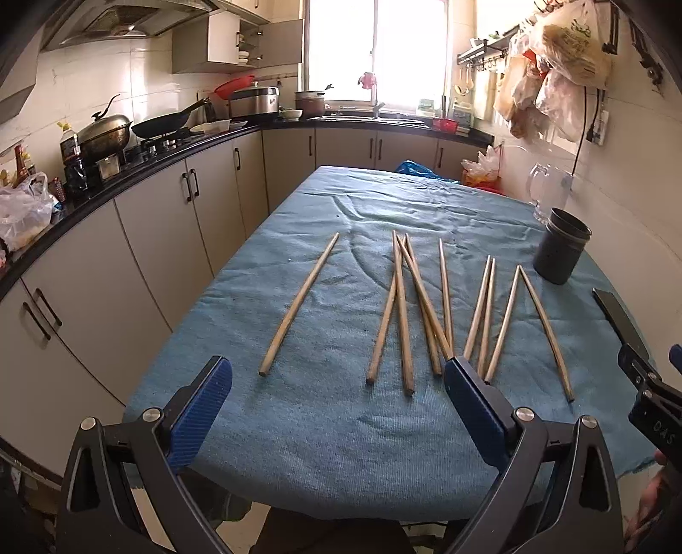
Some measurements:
From the lens, the spot at x=440, y=158 is about one hundred thirty-five centimetres away.
From where the picture was taken, the spot at x=290, y=232 is about thirty-seven centimetres away.
The spot at x=442, y=115 is at a depth of one hundred fifty-four centimetres.
The actual distance between the spot at x=290, y=232 and the spot at x=440, y=158 is close to one hundred thirty-six centimetres.
The straight-line distance between the spot at x=285, y=66 and the spot at x=550, y=330 is two hundred twenty-seven centimetres.
A string stretched from the spot at x=253, y=446 to the spot at x=442, y=115 would measure two hundred twelve centimetres.
Relative to the camera, the spot at x=550, y=330 sits at a depth of twenty-three centimetres.
